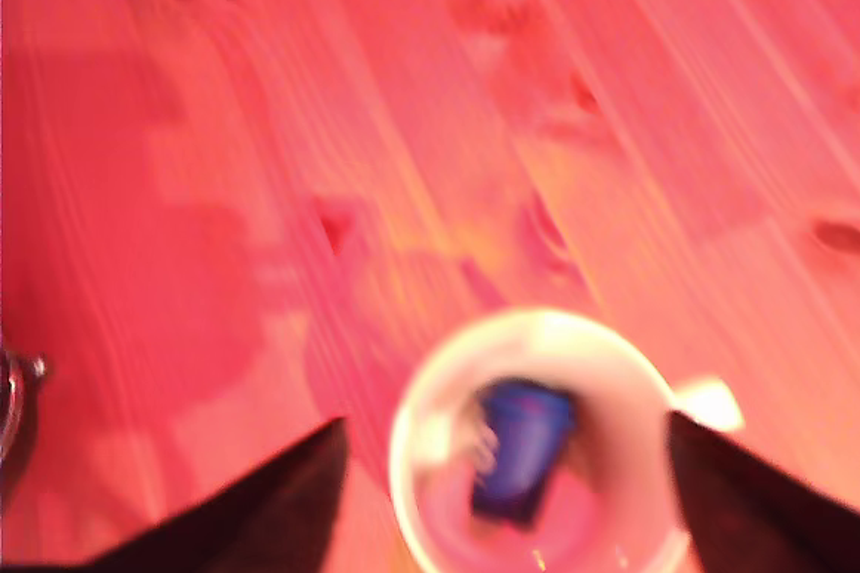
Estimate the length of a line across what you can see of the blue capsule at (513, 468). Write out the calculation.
Real size ≈ 4.6 cm
Edges: (500, 521), (536, 382)
Apparent size = sqrt((536 - 500)^2 + (521 - 382)^2) = 144 px
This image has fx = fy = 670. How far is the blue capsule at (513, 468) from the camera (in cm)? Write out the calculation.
Depth = focal length * real size / apparent size = 670 * 4.6 / 144 = 21.4 cm
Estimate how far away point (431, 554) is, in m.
0.172
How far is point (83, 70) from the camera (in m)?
0.299
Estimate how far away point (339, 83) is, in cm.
30.8
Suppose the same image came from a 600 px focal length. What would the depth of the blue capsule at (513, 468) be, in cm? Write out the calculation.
Depth = focal length * real size / apparent size = 600 * 4.6 / 144 = 19.2 cm
